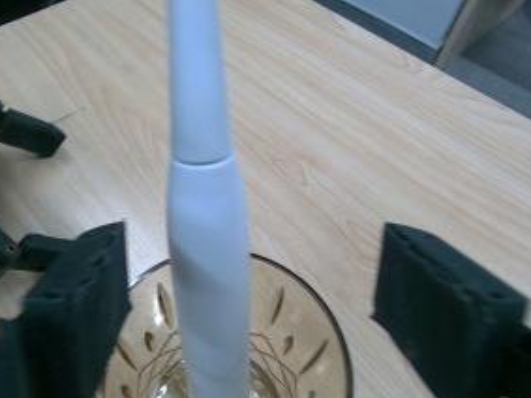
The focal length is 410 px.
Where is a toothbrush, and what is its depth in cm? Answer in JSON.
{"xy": [207, 209], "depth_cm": 10.0}
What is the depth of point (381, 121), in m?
0.320
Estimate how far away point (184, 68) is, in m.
0.087
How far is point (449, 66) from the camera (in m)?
1.286
